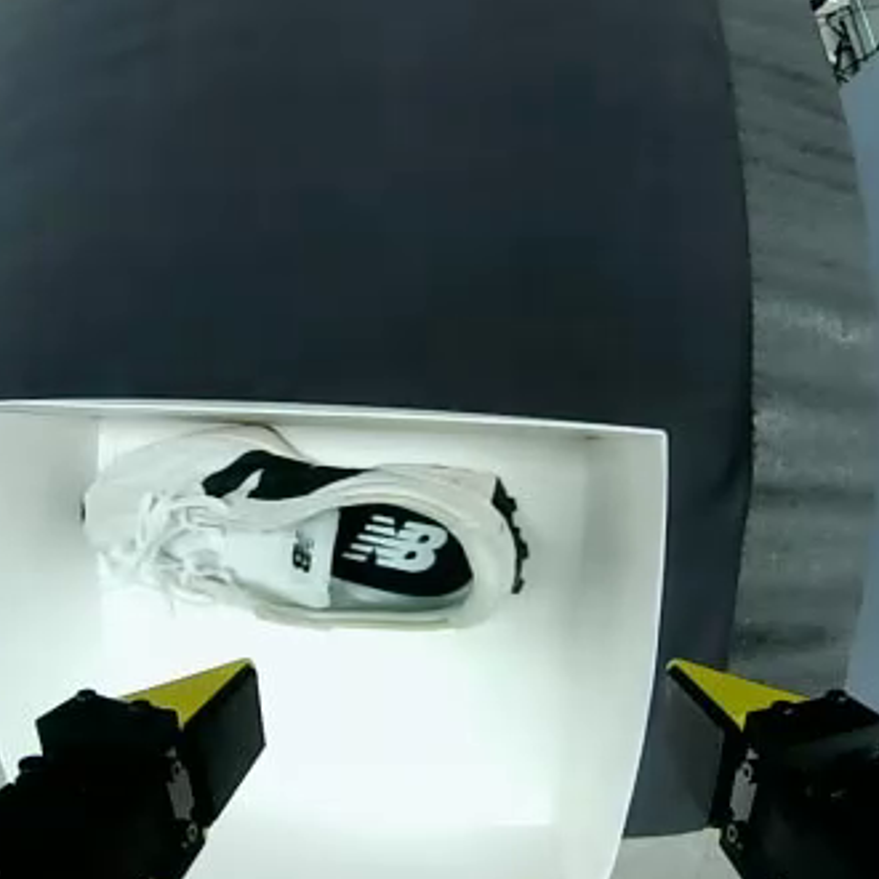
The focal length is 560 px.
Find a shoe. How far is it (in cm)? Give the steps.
Pixel: (217, 518)
Edge pixels: (285, 622), (319, 463)
Size in the image = √((319 - 285)² + (622 - 463)²) = 163 px
True size ≈ 9.0 cm
Depth = focal length × true size / size in the image = 560 × 9.0 / 163 = 30.9 cm
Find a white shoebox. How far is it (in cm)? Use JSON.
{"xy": [430, 805], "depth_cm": 36.6}
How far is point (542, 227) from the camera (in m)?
0.36
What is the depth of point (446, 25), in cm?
35.9
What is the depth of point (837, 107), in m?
0.35
